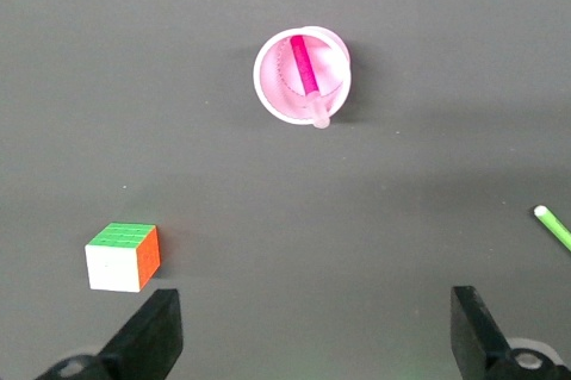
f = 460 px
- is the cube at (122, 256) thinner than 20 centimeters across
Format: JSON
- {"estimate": true}
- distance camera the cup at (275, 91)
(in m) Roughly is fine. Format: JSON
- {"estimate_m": 0.48}
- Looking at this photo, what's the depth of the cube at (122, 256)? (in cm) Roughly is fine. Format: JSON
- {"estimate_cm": 54}
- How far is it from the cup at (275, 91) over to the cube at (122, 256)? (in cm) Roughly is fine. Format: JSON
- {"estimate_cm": 28}
